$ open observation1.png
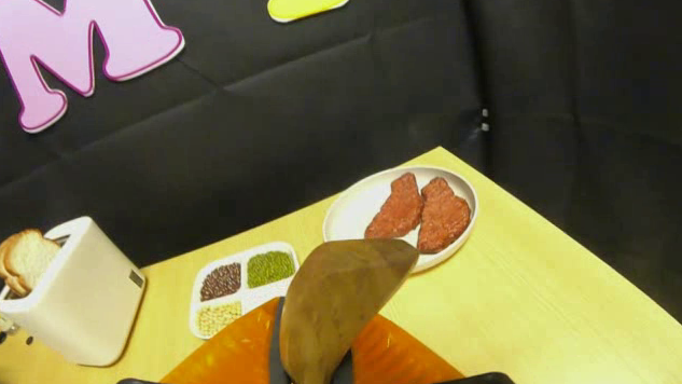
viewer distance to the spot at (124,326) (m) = 0.395
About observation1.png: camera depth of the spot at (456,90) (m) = 0.765
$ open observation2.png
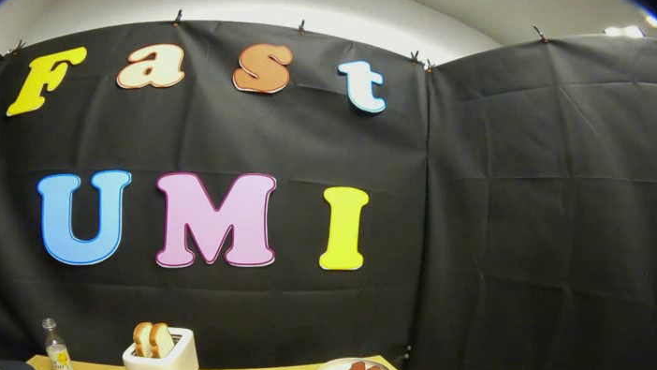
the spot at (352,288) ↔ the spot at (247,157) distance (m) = 0.632
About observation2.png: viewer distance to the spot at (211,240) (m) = 0.823
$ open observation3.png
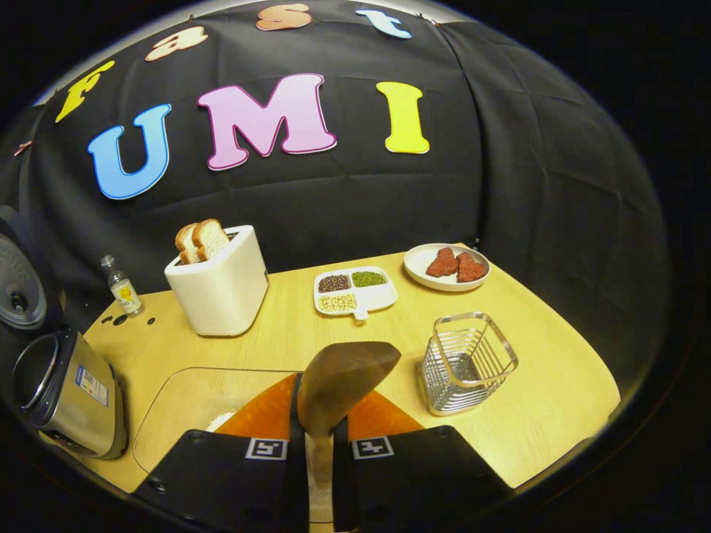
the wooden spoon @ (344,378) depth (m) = 0.068
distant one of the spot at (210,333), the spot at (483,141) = spot at (483,141)
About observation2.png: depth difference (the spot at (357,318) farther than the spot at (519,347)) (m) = 0.276
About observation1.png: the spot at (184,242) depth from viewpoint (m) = 0.648
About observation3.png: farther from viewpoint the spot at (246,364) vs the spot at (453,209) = spot at (453,209)
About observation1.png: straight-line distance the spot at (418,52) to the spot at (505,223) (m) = 0.486
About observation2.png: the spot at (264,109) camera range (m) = 1.003
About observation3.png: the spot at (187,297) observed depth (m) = 0.317
